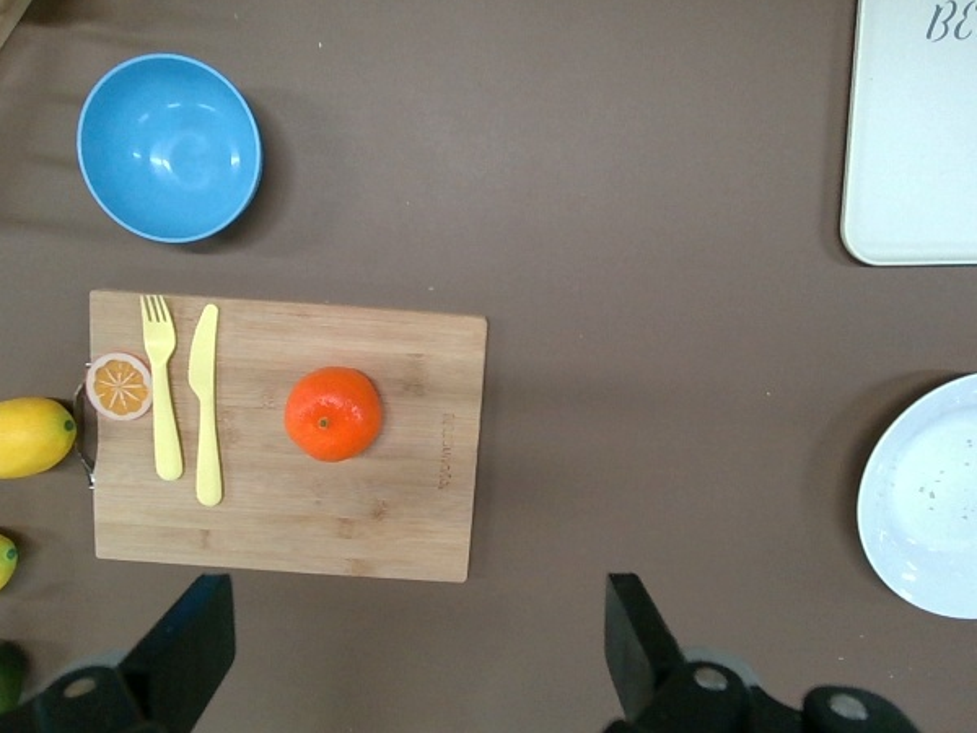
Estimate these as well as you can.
Is a right pan the correct fix for the orange at <334, 414> being off-centre? Answer in JSON. -> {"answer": "no"}
From the camera's view, which side of the orange at <334, 414>, left or right, is farther from the gripper? Answer in JSON. -> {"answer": "left"}
